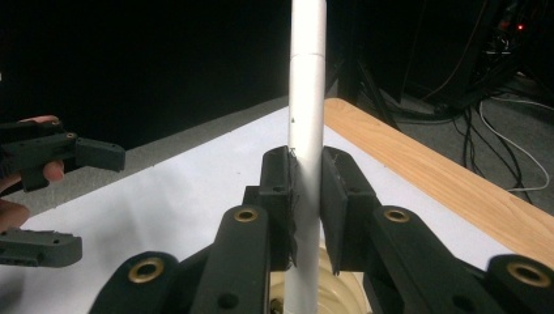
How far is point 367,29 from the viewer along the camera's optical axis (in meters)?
1.24

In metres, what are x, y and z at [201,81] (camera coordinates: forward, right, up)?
(1.262, -0.333, 0.333)

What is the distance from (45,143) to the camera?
0.22 meters

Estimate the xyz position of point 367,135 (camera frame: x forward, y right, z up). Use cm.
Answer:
(44.8, 14.4, 3.3)

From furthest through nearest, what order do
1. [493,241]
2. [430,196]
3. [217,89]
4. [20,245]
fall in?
[217,89] → [430,196] → [493,241] → [20,245]

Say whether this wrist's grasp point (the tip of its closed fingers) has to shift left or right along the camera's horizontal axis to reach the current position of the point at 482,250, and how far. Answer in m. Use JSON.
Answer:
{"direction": "right", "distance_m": 0.191}

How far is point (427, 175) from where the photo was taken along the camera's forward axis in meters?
0.38

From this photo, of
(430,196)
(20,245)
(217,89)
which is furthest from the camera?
(217,89)

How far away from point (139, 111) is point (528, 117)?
72.74 inches

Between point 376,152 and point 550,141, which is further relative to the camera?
point 550,141

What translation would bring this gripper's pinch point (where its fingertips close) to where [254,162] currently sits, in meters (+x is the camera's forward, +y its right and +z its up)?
(0.279, -0.040, -0.002)

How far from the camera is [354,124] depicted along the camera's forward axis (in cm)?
47.0

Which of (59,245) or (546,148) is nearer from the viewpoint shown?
(59,245)

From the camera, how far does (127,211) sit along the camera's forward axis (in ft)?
1.13

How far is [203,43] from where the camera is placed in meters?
1.18

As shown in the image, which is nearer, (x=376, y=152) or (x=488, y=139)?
(x=376, y=152)

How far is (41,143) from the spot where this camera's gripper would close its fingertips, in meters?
0.22

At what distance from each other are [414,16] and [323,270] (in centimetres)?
129.4

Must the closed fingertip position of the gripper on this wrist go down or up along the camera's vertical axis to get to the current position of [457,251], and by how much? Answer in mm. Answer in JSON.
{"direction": "down", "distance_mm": 86}

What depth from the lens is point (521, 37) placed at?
4.650 feet

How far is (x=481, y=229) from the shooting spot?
312 millimetres

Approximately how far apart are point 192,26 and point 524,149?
1517 mm

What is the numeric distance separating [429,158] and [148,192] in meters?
0.38

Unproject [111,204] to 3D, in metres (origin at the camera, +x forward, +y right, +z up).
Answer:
(0.354, -0.207, -0.060)

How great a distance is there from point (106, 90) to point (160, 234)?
3.233ft

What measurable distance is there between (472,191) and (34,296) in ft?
1.61

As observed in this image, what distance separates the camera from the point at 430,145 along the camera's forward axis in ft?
4.33
